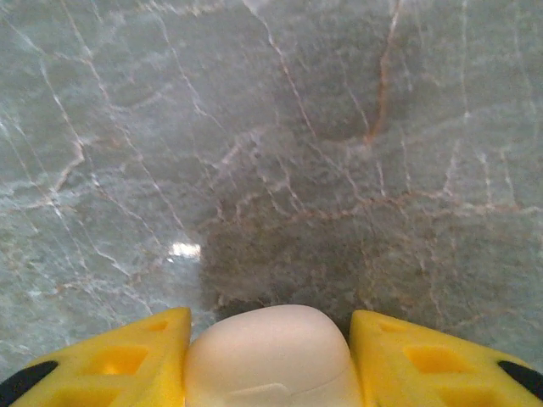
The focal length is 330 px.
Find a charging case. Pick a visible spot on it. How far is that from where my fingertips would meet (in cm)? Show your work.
Where the fingertips would meet: at (276, 325), depth ≈ 9.3 cm
Charging case: at (270, 360), depth ≈ 7.6 cm
Ahead = object depth - fingertip depth = 7.6 - 9.3 = -1.7 cm
Right of the fingertips ≈ -0.1 cm
Down from the fingertips ≈ 0.2 cm
Total distance = sqrt(ahead^2 + right^2 + down^2) = sqrt((-1.7)^2 + (-0.1)^2 + 0.2^2) = 1.7 cm
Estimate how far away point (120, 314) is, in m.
0.110
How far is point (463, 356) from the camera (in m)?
0.066
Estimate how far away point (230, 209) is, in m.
0.088
